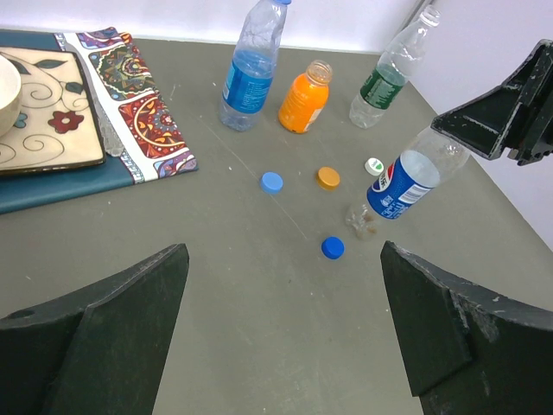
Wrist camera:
Which way should the end effector shift to line up with the blue cap at (333, 246), left or right?
Right.

How far is the orange cap at (327, 176) laterally from where the fingertips are?
Right by 70 millimeters.

how much left or right till im lined up with the orange bottle at (306, 98)
Right by 35 millimeters.

Ignoring left-right and up-down, how far ahead of the fingers along the approach axis is the orange cap at (327, 176)?
306 millimeters.

